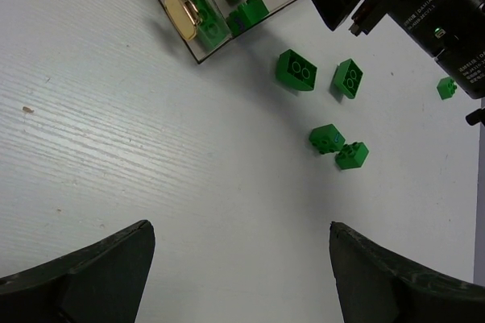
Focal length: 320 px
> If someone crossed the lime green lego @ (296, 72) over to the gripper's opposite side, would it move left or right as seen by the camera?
Left.
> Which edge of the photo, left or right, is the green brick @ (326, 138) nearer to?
Right.
